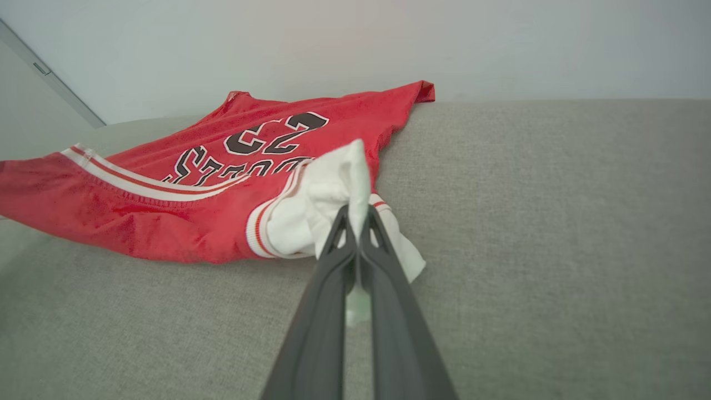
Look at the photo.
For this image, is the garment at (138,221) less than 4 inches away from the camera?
No

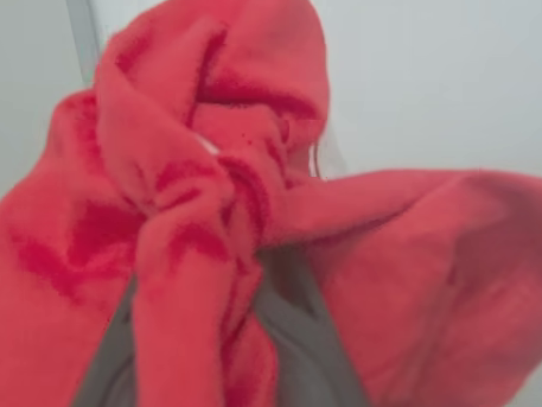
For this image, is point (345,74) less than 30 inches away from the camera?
Yes

